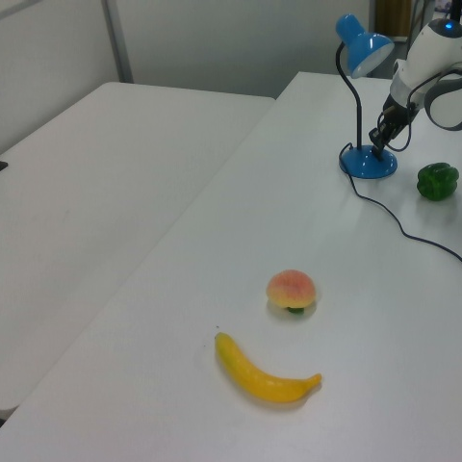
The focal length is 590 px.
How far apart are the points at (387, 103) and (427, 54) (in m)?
0.162
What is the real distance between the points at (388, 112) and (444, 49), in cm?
19.6
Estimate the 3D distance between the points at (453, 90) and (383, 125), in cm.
24.6
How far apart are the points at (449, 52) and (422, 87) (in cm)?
9.1
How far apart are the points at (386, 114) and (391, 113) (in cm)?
1.5
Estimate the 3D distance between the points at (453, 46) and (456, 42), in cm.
0.8
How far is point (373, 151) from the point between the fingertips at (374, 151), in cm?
1.7
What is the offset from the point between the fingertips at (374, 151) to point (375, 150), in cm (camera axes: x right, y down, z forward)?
-0.1, 0.1, -2.3
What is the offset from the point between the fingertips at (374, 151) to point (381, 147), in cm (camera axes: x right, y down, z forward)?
1.2, -0.5, -3.1
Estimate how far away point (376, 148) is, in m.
1.362
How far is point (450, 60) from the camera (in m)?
1.124
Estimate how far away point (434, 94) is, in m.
1.081
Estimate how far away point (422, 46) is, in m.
1.120
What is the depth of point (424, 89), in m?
1.179
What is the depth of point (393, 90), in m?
1.219
